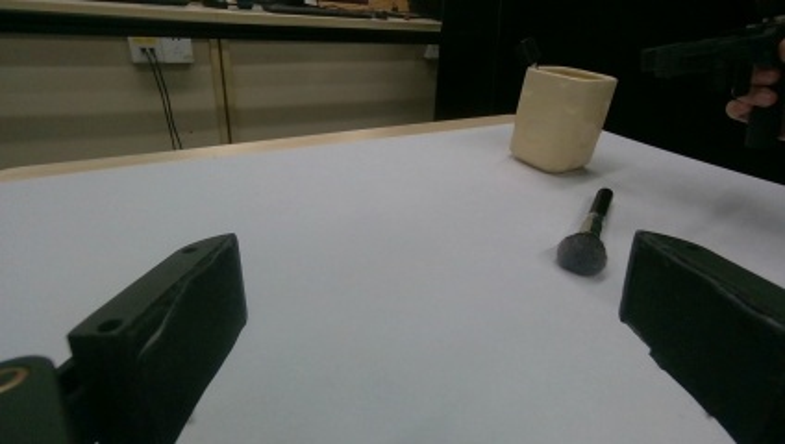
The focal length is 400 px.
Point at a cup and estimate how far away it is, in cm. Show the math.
Pixel: (565, 98)
Edge pixels: (518, 109), (601, 129)
Size in pixels = √((601 - 518)² + (129 - 109)²) = 85 px
Actual size ≈ 9.6 cm
Depth = focal length · actual size / size in pixels = 400 · 9.6 / 85 = 45.2 cm
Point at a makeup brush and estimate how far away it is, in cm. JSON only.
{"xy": [582, 256], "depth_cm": 29.1}
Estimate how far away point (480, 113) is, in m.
1.558
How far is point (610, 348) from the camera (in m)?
0.234
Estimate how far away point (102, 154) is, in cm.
127.0
